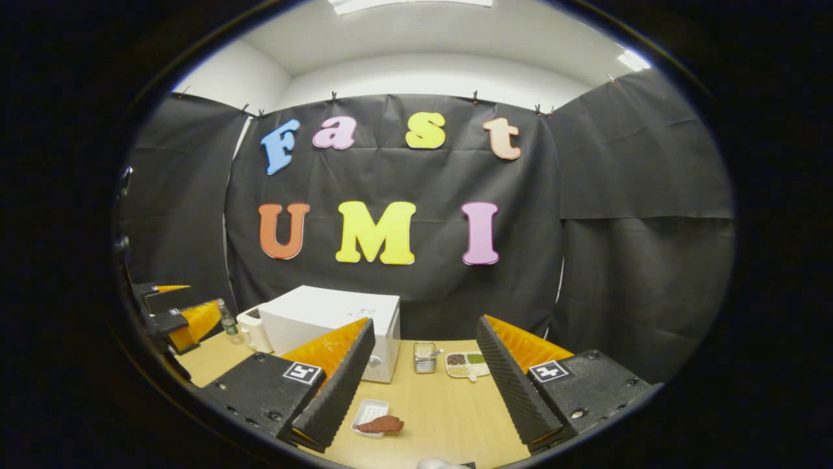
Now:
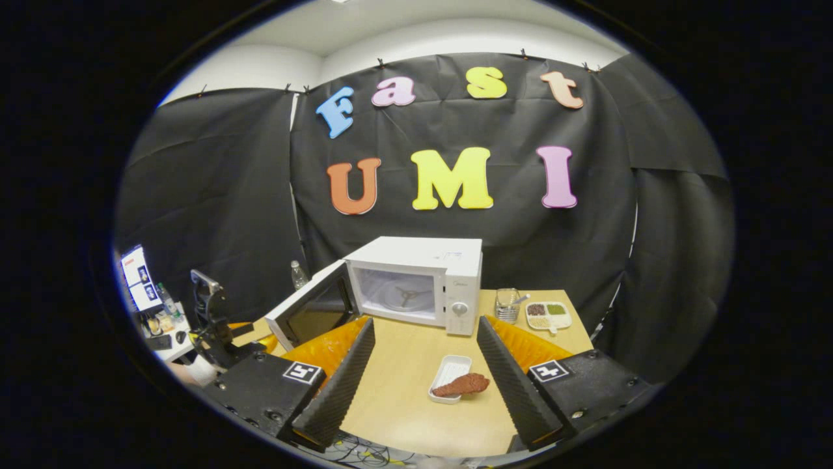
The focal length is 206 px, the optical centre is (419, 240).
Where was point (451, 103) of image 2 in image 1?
[387, 151]
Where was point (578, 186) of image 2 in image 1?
[501, 241]
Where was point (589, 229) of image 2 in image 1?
[512, 282]
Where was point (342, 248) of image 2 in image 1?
[268, 290]
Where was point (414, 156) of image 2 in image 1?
[341, 206]
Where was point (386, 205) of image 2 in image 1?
[310, 253]
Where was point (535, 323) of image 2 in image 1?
[454, 372]
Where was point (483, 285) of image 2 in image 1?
[401, 337]
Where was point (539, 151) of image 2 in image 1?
[464, 208]
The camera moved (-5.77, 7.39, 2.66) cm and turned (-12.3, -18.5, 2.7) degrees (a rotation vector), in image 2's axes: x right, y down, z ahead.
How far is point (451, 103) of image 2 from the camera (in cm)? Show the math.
Same point in image 1: (387, 151)
Lens distortion: too large to triangulate
Depth by eye ≈ 75.3 cm
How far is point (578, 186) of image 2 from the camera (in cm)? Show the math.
Same point in image 1: (501, 241)
Lens distortion: too large to triangulate
Depth by eye ≈ 66.1 cm
